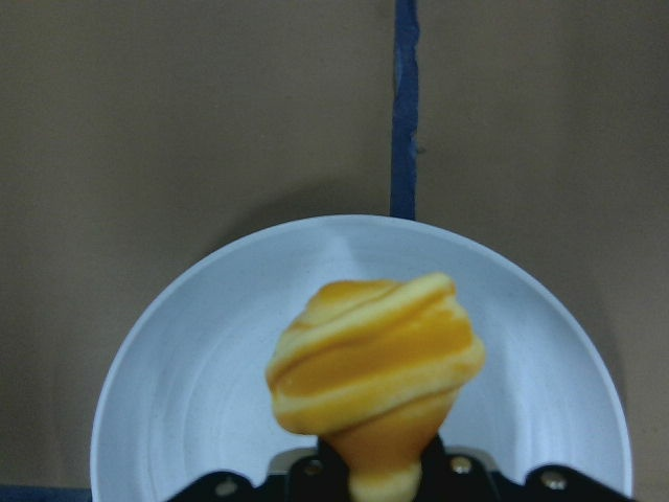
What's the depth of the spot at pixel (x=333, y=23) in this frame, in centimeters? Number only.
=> 19.0
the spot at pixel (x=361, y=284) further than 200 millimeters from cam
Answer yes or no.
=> No.
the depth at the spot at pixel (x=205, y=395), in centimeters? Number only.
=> 20.3
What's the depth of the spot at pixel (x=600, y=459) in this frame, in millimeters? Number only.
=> 181
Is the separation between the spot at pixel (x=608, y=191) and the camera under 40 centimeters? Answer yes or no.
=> Yes.
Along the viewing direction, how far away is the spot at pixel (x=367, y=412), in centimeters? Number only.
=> 10.4
